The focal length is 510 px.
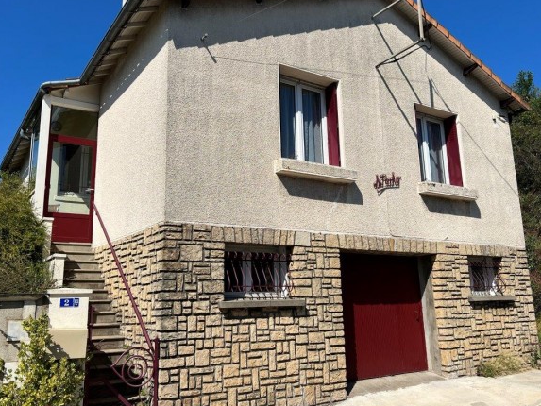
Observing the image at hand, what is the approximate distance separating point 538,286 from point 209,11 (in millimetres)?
10944

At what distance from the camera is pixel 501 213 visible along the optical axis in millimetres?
10651

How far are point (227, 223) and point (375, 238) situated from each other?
276 cm

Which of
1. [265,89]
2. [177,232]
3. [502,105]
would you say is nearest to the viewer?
[177,232]

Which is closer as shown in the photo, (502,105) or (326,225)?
(326,225)

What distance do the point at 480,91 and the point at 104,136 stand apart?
8.01 metres

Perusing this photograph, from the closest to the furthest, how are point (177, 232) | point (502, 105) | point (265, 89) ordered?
point (177, 232) → point (265, 89) → point (502, 105)

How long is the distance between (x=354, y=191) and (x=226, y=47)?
118 inches

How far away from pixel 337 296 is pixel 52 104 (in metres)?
6.27

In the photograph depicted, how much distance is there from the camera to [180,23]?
697 centimetres

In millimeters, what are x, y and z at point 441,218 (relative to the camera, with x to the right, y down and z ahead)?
(3181, 288, 9381)

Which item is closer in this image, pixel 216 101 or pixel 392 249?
pixel 216 101

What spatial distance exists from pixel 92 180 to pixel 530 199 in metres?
13.0

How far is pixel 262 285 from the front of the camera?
713 cm

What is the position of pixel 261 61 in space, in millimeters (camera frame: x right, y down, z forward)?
(-141, -2133, 7602)

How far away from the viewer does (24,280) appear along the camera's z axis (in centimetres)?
673

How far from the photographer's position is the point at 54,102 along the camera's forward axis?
31.0 ft

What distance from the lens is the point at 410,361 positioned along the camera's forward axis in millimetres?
8928

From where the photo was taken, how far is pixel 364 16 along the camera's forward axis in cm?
923

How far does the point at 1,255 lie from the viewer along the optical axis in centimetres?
747

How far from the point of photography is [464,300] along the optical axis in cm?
924

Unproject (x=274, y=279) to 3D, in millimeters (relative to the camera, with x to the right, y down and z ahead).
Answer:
(56, 1081, 7258)

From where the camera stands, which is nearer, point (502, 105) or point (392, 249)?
point (392, 249)
